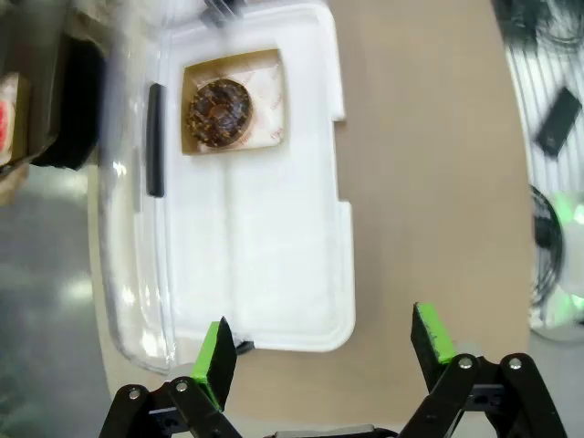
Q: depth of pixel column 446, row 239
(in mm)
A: 380 millimetres from the camera.
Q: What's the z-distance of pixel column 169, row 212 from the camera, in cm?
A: The camera is 45.6 centimetres from pixel column 169, row 212.
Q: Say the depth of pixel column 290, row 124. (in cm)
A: Approximately 40.9 centimetres.
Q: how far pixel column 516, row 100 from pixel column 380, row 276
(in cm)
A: About 30.3 centimetres, straight-line.
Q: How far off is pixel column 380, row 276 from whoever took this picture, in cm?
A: I'd estimate 39.8 centimetres.
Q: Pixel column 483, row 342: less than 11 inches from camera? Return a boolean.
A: False
